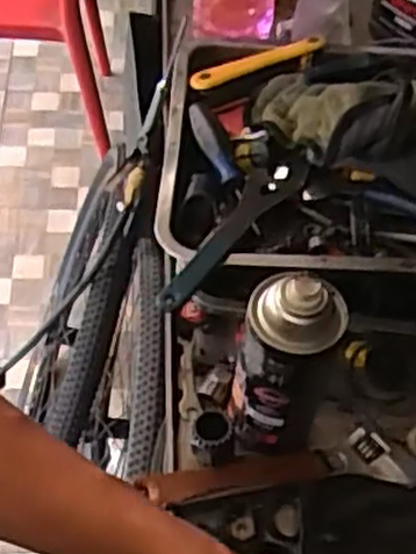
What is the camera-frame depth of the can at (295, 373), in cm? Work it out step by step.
Edge pixels: (312, 273), (252, 453)
Physical span parallel to the image plane ≈ 13.2 cm
Apparent span = √((312 - 252)² + (453 - 273)²) = 190 px
Focal length ≈ 840 px
Distance = focal length · physical span / apparent span = 840 · 13.2 / 190 = 58.4 cm
